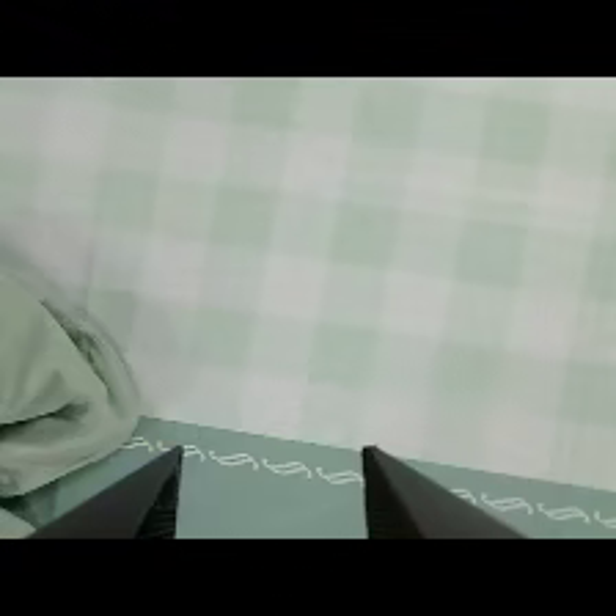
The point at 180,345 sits 42.1 cm from the camera.
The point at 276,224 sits 41.3 cm from the camera.
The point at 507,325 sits 40.8 cm from the camera.
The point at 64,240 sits 42.2 cm from the camera.
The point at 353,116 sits 40.9 cm from the camera.
